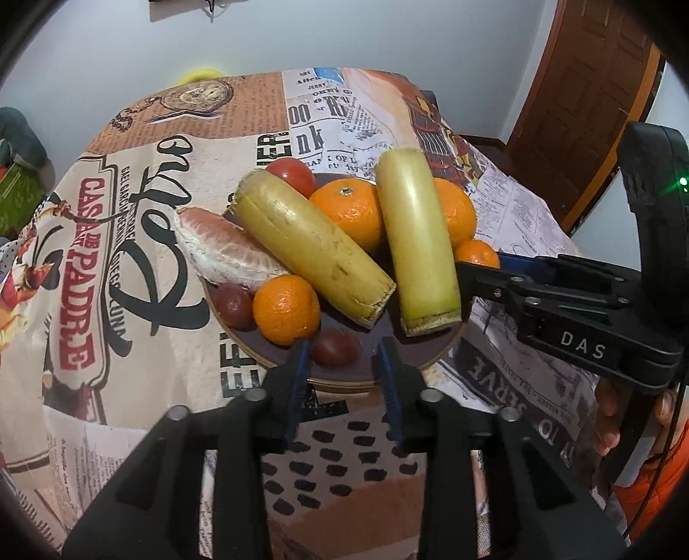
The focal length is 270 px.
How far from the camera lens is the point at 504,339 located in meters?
0.173

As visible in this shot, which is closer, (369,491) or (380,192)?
(369,491)

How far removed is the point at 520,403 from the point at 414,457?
9.3 cm

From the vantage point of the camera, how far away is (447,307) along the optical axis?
13.4cm

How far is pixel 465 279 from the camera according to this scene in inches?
5.60

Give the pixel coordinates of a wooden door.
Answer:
(590, 94)

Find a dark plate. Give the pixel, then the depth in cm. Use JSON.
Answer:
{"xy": [430, 353], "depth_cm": 14.1}

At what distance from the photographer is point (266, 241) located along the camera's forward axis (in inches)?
5.42

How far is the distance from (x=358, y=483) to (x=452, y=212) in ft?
0.580

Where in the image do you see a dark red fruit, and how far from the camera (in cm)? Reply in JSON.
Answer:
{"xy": [334, 346], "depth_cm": 12.6}

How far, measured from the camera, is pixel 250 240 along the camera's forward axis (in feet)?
0.485

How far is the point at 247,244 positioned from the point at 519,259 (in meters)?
0.174

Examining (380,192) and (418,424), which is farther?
(380,192)

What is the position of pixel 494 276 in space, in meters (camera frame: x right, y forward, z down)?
(0.080, 0.127, -0.001)

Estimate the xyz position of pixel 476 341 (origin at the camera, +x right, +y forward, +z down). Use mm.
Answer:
(92, 167, 45)

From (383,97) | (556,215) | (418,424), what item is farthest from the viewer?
(556,215)

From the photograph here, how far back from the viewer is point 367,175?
270 mm

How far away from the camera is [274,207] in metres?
0.132

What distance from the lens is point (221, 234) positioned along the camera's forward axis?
14.3 cm

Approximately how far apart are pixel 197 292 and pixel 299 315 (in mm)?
88
